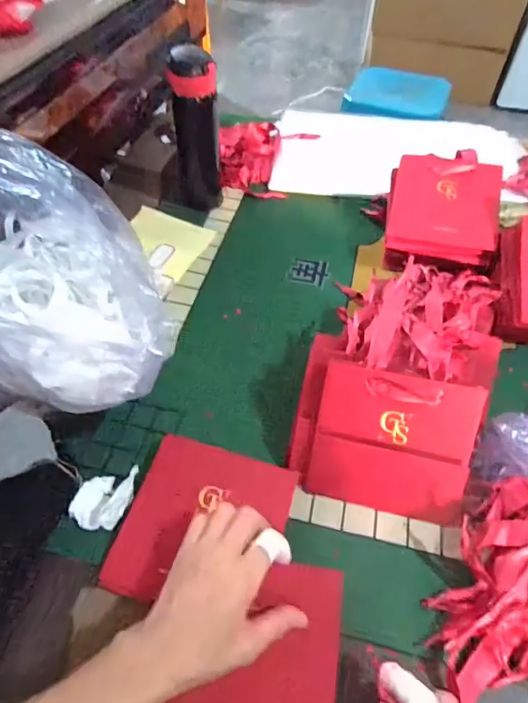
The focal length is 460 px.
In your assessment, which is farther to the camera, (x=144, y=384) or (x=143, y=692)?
(x=144, y=384)

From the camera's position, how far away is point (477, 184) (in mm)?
614

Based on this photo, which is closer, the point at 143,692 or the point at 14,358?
the point at 143,692

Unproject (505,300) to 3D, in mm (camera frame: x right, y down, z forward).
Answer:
(293, -62, 553)

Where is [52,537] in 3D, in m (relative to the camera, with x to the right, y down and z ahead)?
(-0.207, 0.182, 0.445)

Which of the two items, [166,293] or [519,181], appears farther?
[519,181]

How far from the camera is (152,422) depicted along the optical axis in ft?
1.631

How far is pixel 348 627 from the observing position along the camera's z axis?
0.394 m

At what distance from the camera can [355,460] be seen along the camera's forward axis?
0.439 m

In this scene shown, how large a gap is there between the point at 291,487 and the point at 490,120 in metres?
2.168

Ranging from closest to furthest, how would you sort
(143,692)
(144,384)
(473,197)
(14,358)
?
(143,692) < (14,358) < (144,384) < (473,197)

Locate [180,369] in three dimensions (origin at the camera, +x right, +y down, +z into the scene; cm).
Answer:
(-9.9, 2.1, 54.0)

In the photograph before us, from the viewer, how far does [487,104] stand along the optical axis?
2.050m

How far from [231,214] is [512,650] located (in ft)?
2.066

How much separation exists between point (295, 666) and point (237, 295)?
420 mm

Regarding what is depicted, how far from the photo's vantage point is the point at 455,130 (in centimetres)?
86.1

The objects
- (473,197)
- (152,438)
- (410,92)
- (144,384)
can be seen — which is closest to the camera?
(144,384)

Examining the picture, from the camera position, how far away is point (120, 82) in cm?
63.1

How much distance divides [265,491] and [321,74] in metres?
2.405

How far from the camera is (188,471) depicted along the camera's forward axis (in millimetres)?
439

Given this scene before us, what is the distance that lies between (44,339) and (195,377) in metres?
0.209

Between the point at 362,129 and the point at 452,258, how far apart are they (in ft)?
1.284

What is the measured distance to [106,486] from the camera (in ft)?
1.473
